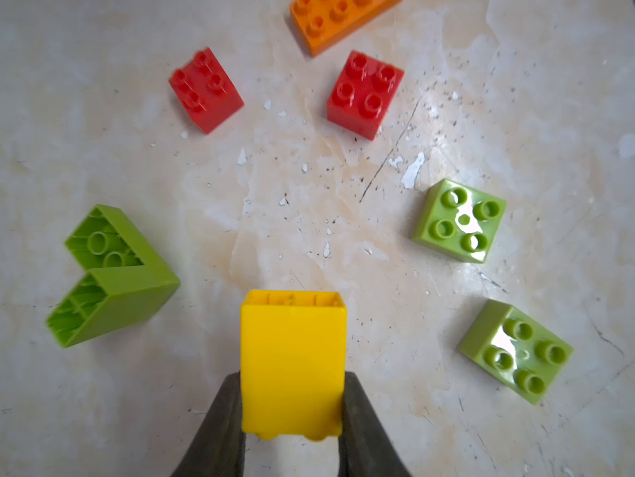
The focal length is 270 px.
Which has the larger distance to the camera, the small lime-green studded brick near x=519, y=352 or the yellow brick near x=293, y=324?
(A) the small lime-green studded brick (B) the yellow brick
A
